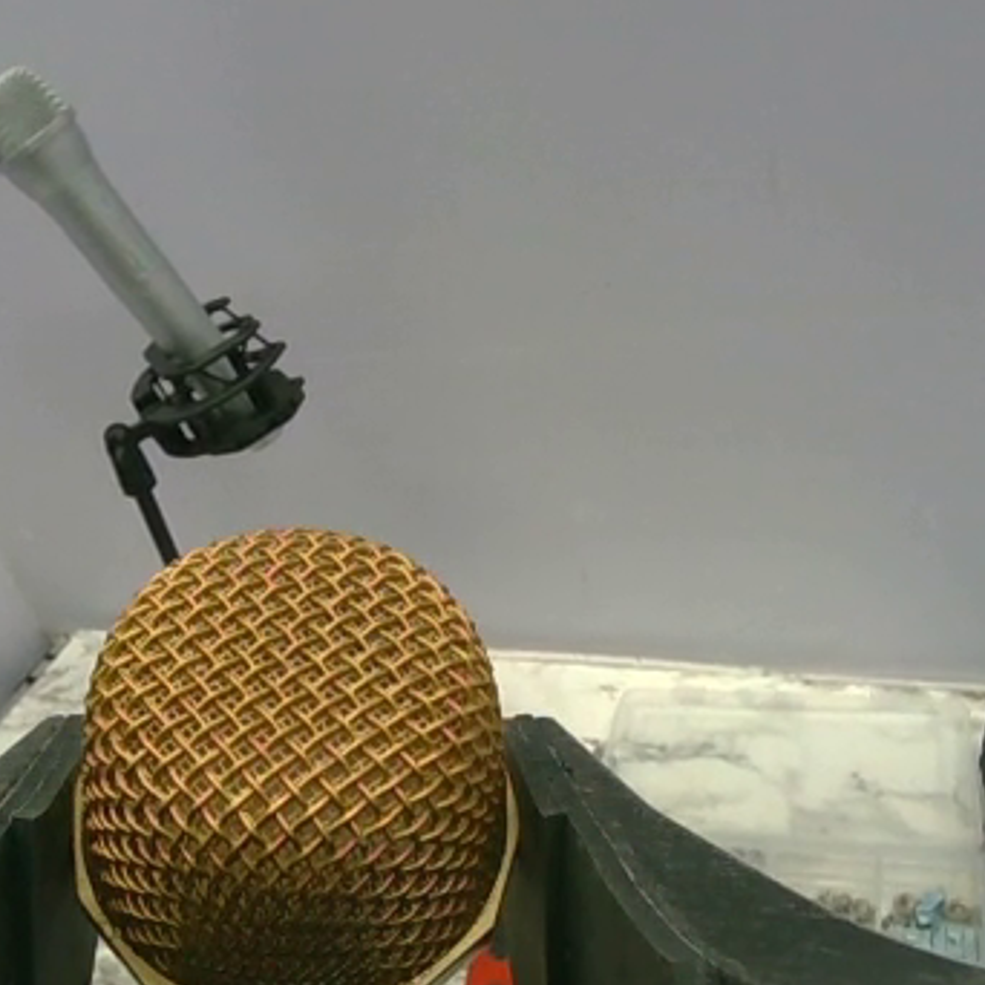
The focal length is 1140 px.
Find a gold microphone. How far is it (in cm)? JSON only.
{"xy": [298, 825], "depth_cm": 9.7}
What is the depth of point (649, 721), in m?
0.733
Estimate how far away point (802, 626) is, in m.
0.722
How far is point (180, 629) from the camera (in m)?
0.110
